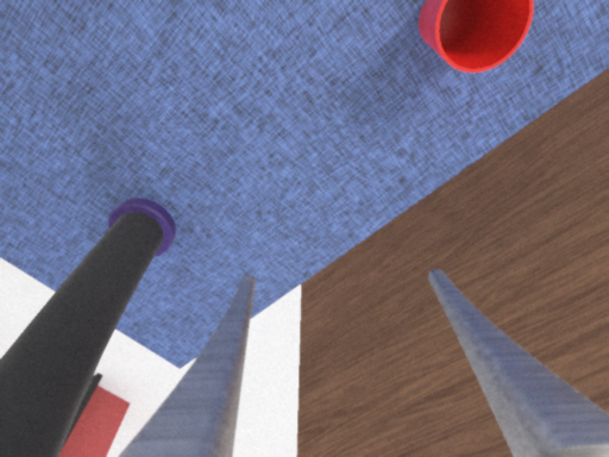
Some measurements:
Q: Estimate the distance between the camera and the cup at [475, 30].
A: Roughly 384 millimeters.
Q: Give me the range from the camera to the surface at [300, 223].
A: Roughly 534 millimeters.
Q: Between the cup at [475, 30] and the surface at [330, 150], what's the distance?
A: Roughly 202 millimeters.
Q: Give the depth of the surface at [106, 39] relative to the camera.
A: Roughly 414 millimeters.
